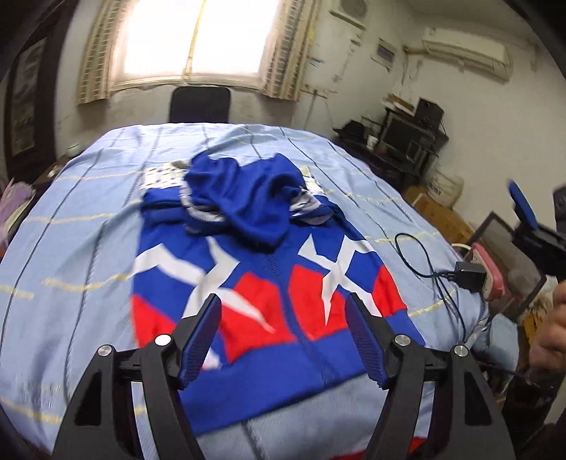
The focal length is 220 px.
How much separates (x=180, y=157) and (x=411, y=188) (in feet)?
4.757

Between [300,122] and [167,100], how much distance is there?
1016 mm

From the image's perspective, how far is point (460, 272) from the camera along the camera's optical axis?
29.9 cm

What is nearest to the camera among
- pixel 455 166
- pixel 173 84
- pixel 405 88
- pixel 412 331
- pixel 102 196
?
pixel 412 331

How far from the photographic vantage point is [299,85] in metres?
1.211

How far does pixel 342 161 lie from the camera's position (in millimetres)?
668

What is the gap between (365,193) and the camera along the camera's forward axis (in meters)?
0.506

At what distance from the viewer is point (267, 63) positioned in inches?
44.23

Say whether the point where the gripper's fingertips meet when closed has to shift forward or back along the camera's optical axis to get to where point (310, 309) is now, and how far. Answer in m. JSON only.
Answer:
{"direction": "forward", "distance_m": 0.083}

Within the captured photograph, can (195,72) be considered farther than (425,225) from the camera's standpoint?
Yes

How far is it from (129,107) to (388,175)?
1.835 m

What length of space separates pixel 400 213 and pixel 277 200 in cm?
32.2

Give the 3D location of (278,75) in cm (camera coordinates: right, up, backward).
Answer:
(-3.4, 106.7, -111.2)

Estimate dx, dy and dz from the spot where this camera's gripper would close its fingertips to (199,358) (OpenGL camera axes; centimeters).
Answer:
(-3.4, -1.3, 5.7)

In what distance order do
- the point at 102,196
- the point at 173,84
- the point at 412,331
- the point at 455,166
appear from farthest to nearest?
the point at 455,166 → the point at 173,84 → the point at 102,196 → the point at 412,331

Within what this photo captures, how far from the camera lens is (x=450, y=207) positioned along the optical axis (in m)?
1.241

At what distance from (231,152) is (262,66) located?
119.6 cm

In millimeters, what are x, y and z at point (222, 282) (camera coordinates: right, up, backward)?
(-64, -44, -221)

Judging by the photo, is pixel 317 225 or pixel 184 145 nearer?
pixel 317 225

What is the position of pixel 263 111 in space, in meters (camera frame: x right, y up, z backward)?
(-0.151, 0.947, -1.400)

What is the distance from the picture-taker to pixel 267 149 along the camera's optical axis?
1.986ft

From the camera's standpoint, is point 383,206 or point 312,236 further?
point 383,206

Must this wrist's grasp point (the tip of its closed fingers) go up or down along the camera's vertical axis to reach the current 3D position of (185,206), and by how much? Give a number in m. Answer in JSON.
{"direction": "up", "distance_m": 0.080}

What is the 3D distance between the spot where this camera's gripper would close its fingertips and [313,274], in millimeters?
124

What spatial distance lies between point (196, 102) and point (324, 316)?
4.948 feet

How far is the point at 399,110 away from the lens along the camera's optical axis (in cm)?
134.2

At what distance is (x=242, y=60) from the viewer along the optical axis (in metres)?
1.132
